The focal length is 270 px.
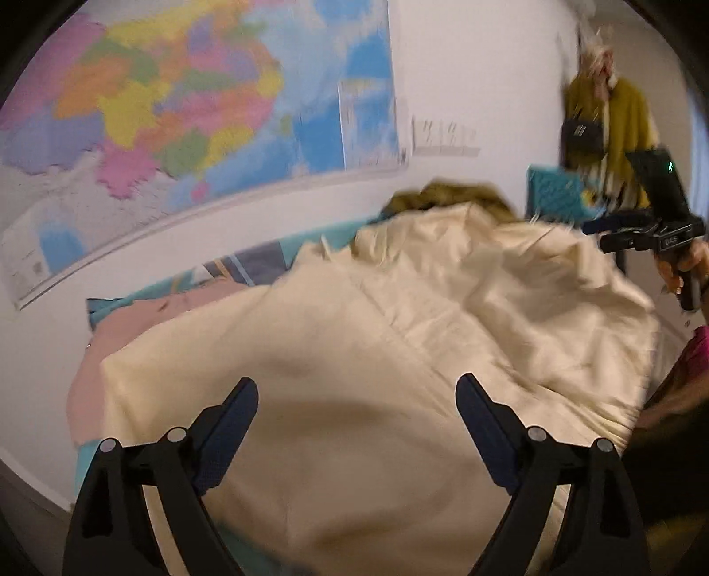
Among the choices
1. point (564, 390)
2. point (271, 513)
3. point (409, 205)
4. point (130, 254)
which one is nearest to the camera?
point (271, 513)

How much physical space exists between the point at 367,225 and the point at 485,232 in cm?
23.4

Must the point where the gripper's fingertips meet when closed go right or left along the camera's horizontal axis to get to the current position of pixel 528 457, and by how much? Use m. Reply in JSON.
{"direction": "right", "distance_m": 0.050}

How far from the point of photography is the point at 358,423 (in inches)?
7.82

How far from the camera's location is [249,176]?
15.42 inches

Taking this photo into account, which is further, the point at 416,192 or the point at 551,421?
the point at 416,192

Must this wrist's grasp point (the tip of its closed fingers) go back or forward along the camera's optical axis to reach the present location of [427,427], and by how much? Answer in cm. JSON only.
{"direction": "forward", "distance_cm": 6.4}

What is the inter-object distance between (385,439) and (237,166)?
16.96 inches

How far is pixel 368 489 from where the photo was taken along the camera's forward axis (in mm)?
157

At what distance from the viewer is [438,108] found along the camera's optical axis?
18.80 inches

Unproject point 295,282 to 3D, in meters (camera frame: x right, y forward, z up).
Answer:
(-0.079, 0.353, 0.026)

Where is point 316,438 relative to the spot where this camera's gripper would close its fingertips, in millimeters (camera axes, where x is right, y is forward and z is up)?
(-30, 58, -69)

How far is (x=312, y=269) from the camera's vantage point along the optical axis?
388 millimetres

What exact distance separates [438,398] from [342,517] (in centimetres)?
12.6

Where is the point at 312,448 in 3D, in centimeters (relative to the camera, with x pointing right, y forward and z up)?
(-3.3, 18.2, -11.0)

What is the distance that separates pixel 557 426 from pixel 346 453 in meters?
0.181

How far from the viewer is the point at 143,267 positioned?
0.366 metres

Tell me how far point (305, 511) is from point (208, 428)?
12.8cm

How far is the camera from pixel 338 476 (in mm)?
165

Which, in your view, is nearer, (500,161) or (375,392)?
(375,392)

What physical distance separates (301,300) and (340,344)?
3.31 inches

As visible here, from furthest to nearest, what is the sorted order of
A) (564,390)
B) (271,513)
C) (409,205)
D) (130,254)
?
(409,205)
(130,254)
(564,390)
(271,513)

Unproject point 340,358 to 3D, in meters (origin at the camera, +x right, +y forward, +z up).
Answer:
(-0.014, 0.254, -0.053)

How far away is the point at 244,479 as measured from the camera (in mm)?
161

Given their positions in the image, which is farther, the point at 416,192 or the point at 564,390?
the point at 416,192

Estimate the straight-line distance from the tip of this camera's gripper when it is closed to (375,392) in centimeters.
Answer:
10.3

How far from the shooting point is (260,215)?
1.423 ft
